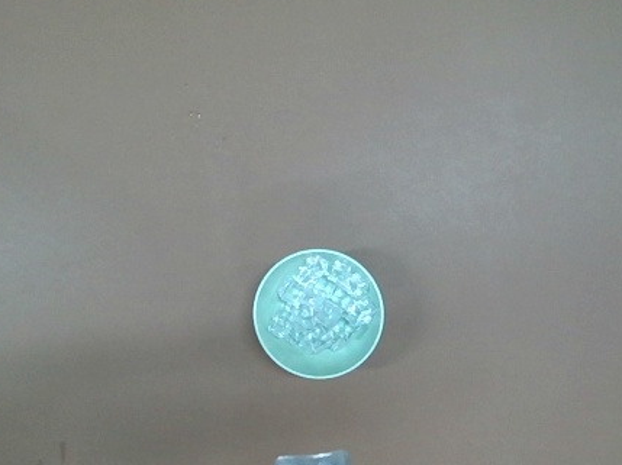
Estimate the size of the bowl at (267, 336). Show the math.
True span ≈ 13.7 cm
Edges: (253, 314), (384, 314)
Span in the image = 384 - 253 = 131 px
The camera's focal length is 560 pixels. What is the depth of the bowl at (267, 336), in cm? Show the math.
Distance = focal length × true span / span in the image = 560 × 13.7 / 131 = 58.6 cm
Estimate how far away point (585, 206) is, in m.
0.60
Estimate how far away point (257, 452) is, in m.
0.65
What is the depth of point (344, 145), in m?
0.60
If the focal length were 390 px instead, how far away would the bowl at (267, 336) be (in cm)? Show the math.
Distance = focal length × true span / span in the image = 390 × 13.7 / 131 = 40.8 cm
